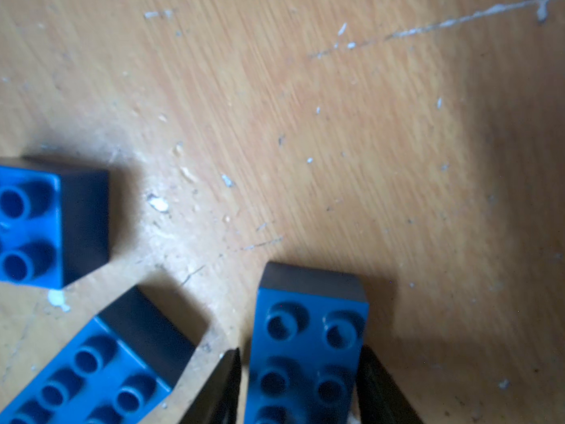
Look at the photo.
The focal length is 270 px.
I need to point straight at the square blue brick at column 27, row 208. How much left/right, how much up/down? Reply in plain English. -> 68 millimetres left and 57 millimetres up to line up with the square blue brick at column 27, row 208.
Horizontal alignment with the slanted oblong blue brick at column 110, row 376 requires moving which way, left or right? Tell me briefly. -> Left, judging by the image.
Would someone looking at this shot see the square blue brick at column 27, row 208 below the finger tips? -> No.
